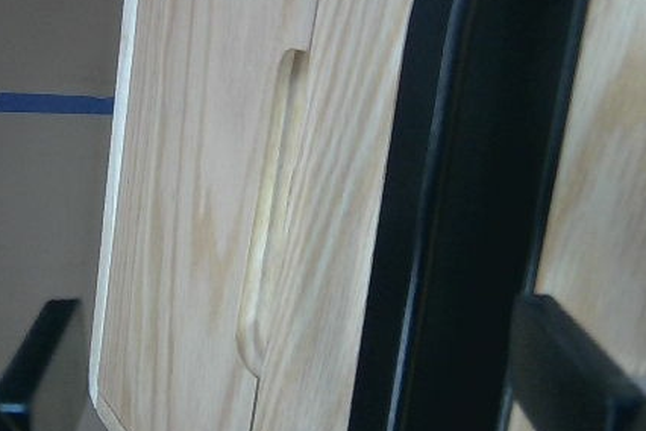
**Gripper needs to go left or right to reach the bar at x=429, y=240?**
From what I can see, right.

